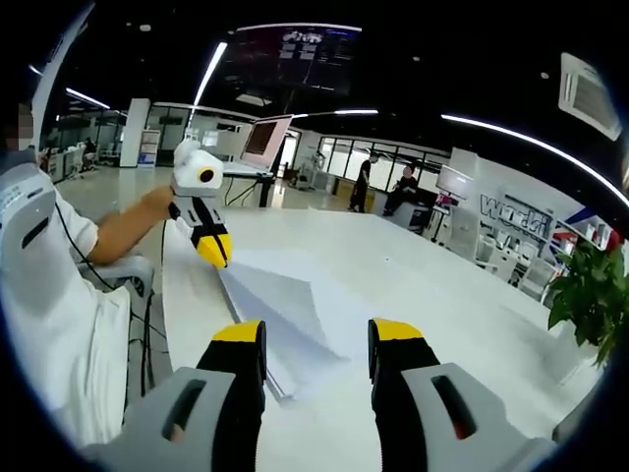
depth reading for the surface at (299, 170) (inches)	200.2
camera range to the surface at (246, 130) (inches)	195.1
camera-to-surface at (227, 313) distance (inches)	10.5
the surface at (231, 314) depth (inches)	10.6
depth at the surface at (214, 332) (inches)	8.9
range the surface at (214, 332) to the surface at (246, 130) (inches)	230.2
